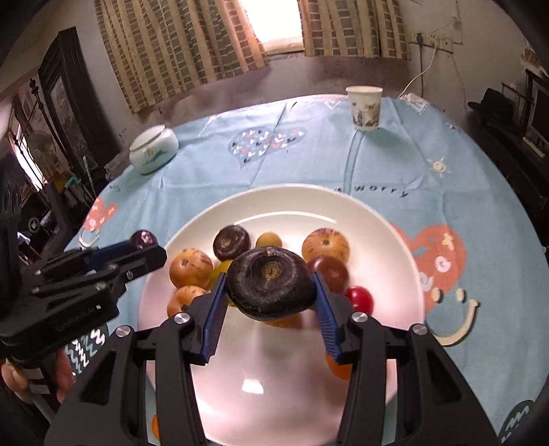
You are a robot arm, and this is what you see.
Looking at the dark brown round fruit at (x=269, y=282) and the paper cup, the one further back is the paper cup.
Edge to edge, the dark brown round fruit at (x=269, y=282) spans 4.2 cm.
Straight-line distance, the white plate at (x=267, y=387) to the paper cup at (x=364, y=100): 43.0 cm.
